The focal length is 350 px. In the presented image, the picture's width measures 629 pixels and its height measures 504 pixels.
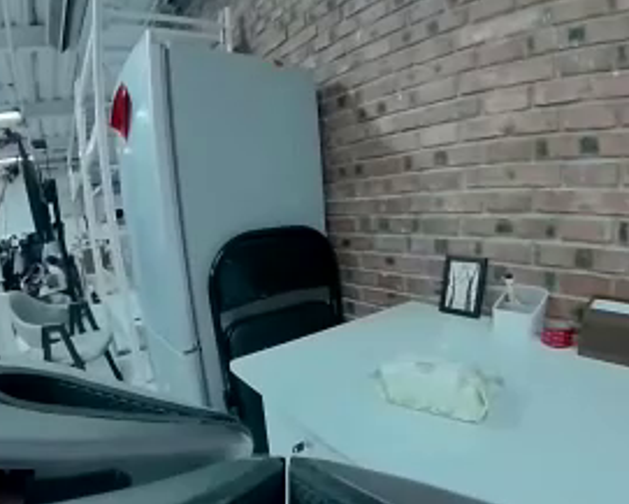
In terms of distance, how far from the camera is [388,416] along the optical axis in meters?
0.458

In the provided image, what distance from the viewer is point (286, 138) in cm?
105.3

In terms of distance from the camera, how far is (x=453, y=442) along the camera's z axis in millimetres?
387

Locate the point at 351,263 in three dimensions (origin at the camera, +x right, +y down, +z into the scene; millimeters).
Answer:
(129, 39, 1210)

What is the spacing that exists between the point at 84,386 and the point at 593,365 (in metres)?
0.738

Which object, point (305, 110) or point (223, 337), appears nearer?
point (223, 337)

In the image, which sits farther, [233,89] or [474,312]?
[233,89]

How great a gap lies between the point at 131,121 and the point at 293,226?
0.572 meters

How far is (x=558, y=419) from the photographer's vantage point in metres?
0.400

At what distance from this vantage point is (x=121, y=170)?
3.612 feet

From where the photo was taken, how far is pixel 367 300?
46.00 inches

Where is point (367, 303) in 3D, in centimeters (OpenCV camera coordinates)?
(18.2, 17.1, 116.9)

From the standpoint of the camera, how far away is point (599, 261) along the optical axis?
2.066ft

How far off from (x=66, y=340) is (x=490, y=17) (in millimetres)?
1981

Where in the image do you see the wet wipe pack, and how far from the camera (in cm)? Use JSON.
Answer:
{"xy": [439, 386], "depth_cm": 43.5}

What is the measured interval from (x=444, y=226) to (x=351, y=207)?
348mm

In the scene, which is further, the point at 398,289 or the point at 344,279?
the point at 344,279

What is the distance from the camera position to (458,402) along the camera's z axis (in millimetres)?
420
